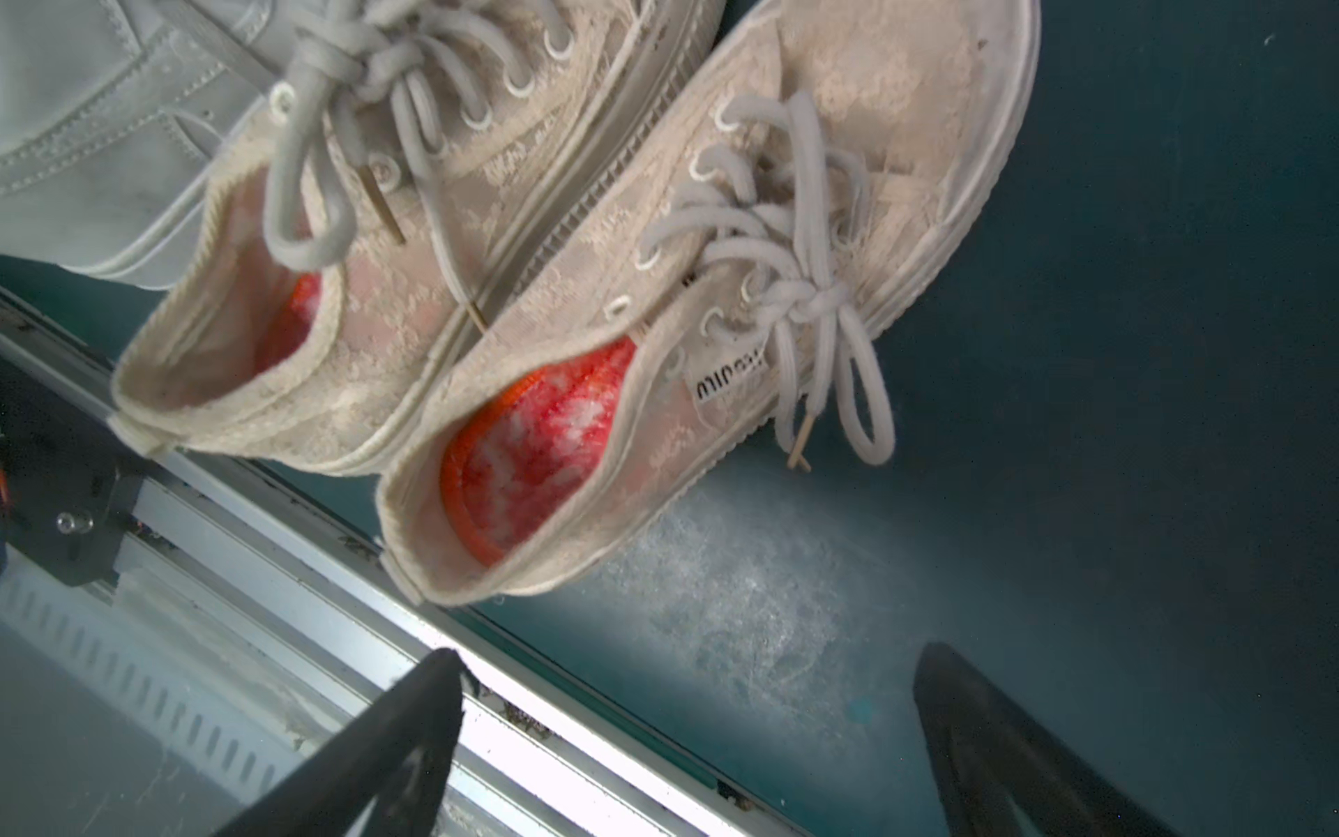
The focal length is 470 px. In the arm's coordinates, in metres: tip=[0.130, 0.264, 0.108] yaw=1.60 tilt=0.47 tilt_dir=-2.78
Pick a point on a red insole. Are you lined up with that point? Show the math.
Red insole: pixel (535, 441)
Spot straight below the gripper: (714, 540)
Offset right in the image ≈ -0.047 m
Offset up in the image ≈ 0.041 m
Image right, in the arm's axes = (cos(yaw), sin(yaw)) = (cos(1.60), sin(1.60)) = (-0.029, 1.000)
Image up, in the arm's axes = (-sin(yaw), cos(yaw)) = (-1.000, -0.029)
Move = offset right · image right + offset up · image up = -0.047 · (-0.029, 1.000) + 0.041 · (-1.000, -0.029) = (-0.040, -0.048) m
Target = tip + move = (0.130, 0.264) + (-0.040, -0.048) = (0.090, 0.216) m
Distance to move = √((-0.040)² + (-0.048)²) = 0.062 m
Lined up (within 0.02 m)? 0.062 ≥ 0.02, so no
